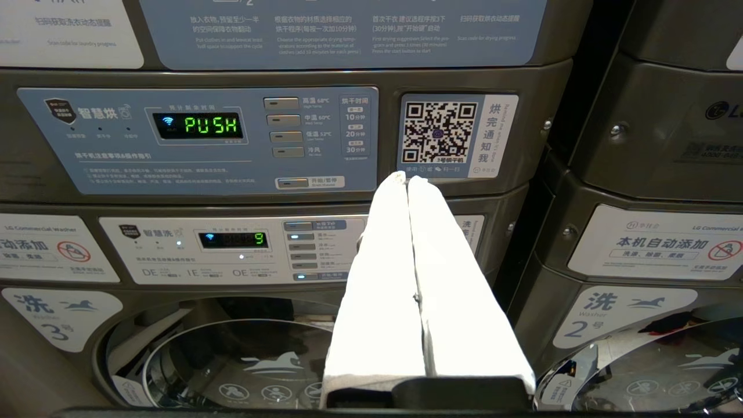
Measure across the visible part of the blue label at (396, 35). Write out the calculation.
Physical size ~ 28.1 cm
Edge pixels: (151, 35), (537, 35)
Size in the image = 537 - 151 = 386 px
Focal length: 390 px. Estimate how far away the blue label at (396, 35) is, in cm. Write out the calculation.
Depth = focal length * physical size / size in the image = 390 * 28.1 / 386 = 28.4 cm
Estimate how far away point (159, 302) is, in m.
0.476
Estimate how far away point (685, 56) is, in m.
0.305
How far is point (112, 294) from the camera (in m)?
0.466
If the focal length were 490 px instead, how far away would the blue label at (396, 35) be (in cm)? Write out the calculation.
Depth = focal length * physical size / size in the image = 490 * 28.1 / 386 = 35.7 cm
